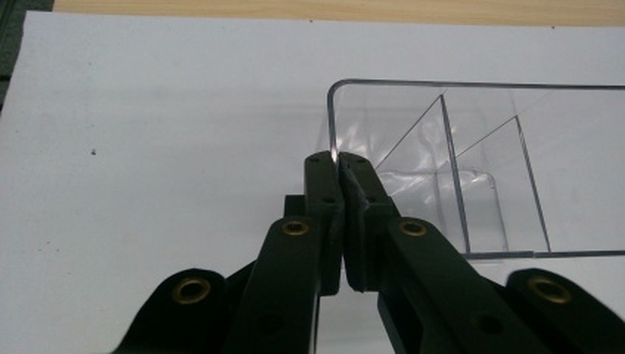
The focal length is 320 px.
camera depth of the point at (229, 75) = 0.22 meters
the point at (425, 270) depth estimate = 0.06 meters
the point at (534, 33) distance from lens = 0.26 meters
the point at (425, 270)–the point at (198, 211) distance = 0.16 meters
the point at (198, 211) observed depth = 0.19 meters
